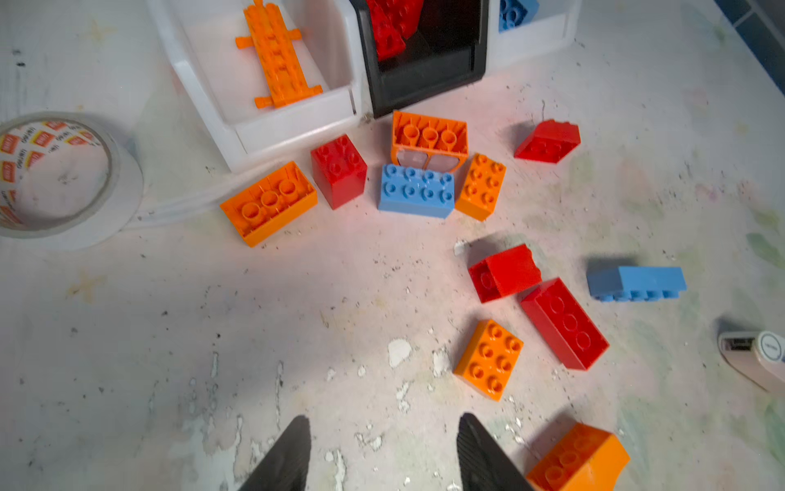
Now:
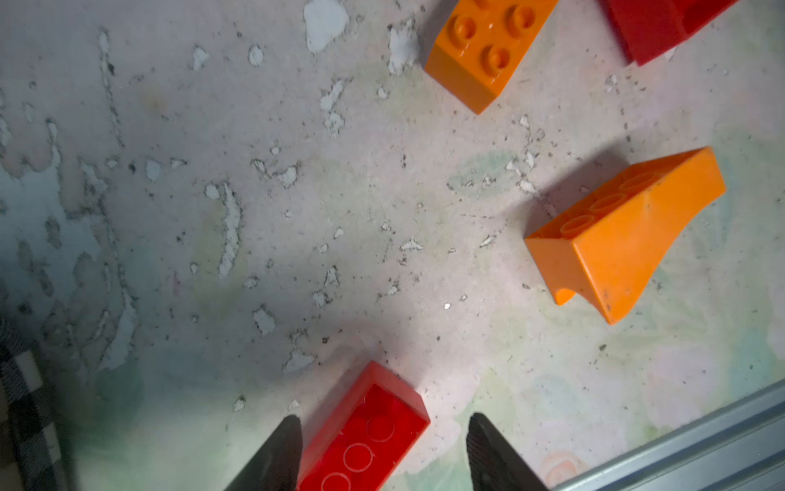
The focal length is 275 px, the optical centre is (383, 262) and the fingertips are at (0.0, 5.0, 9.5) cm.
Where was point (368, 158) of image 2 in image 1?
[424, 428]
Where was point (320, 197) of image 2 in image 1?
[395, 455]
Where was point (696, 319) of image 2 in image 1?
out of view
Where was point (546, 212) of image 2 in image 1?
[534, 457]
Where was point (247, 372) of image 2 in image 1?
out of view
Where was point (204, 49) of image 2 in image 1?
[334, 369]
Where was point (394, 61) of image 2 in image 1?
[436, 369]
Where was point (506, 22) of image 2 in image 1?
[497, 363]
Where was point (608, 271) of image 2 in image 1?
out of view
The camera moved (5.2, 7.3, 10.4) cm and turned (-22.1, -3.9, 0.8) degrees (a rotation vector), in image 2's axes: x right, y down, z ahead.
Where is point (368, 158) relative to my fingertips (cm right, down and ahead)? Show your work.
In image 1: (424, 428)
Lens distortion: small, but non-square pixels can throw off triangulation
Estimated depth ≈ 12.4 cm
Right of the camera ≈ -0.7 cm
Down from the camera ≈ -4.4 cm
Offset = (right, down, depth) − fingertips = (-0.7, -4.4, 12.4) − (0.0, 5.0, 9.5) = (-0.7, -9.4, 2.9) cm
Between the fingers? no
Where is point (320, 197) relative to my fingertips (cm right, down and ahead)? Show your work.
In image 1: (395, 455)
Lens distortion: small, but non-square pixels can throw off triangulation
Estimated depth ≈ 12.4 cm
Right of the camera ≈ -2.9 cm
Down from the camera ≈ -2.7 cm
Offset = (right, down, depth) − fingertips = (-2.9, -2.7, 12.4) − (0.0, 5.0, 9.5) = (-2.9, -7.7, 2.9) cm
Between the fingers? no
